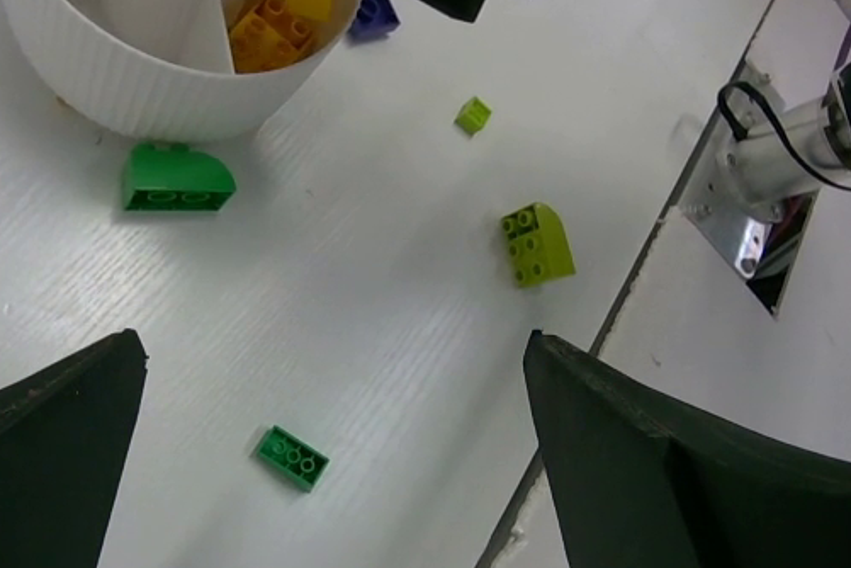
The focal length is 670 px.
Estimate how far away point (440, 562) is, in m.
0.35
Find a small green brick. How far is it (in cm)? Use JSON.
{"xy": [293, 456], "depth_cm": 31.9}
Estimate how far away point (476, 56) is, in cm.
45.0
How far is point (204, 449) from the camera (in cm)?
30.8
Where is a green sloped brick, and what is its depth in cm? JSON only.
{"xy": [177, 177], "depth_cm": 30.3}
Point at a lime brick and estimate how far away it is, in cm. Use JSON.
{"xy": [537, 242], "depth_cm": 39.8}
